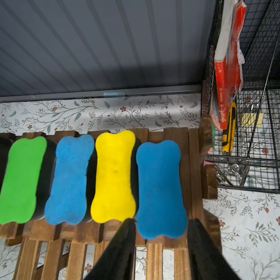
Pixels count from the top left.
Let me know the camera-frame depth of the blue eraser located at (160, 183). approximately 0.127m
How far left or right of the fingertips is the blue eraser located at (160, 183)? 0.003m left
